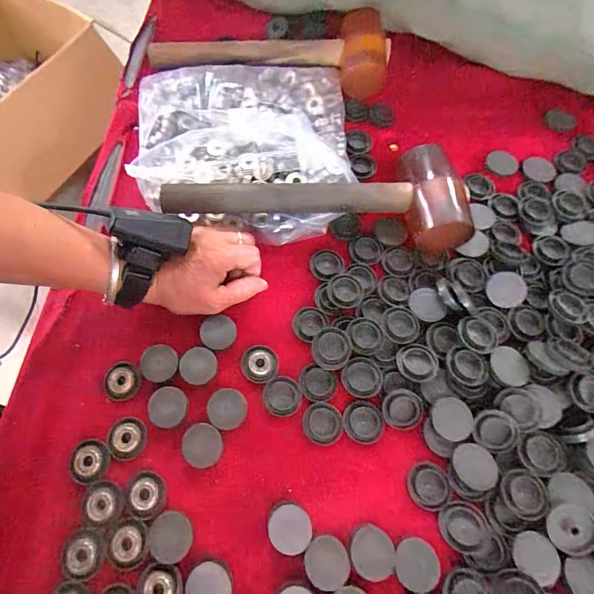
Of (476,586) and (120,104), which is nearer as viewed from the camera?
(476,586)

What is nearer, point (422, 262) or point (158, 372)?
point (158, 372)

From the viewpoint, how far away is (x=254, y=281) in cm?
36.7

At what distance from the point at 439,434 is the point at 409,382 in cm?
4.5

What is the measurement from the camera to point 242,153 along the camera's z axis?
1.257ft

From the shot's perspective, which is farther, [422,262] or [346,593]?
[422,262]

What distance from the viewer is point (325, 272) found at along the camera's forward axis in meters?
0.387

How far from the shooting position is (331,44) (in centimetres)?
45.1

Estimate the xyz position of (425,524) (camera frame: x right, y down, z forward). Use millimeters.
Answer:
(95, 172, 326)

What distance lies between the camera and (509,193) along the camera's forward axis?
43.7 cm

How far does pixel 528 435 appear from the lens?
0.343 metres

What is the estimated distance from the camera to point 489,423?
34.4 cm

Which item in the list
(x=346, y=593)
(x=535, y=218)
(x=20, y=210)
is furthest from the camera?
(x=535, y=218)

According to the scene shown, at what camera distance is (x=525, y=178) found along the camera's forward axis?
0.449 m

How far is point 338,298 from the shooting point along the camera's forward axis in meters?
0.376

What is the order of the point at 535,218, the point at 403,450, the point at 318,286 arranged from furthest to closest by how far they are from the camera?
1. the point at 535,218
2. the point at 318,286
3. the point at 403,450

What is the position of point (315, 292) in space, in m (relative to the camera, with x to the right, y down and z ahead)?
(0.015, -0.006, 0.381)

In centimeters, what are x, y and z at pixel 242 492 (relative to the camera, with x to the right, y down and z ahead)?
(-4.5, 15.3, 31.8)

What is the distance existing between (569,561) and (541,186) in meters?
0.339

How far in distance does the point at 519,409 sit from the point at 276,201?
0.268m

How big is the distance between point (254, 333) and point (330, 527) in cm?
16.0

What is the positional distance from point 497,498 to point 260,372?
207 mm

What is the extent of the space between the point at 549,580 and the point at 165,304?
1.164ft
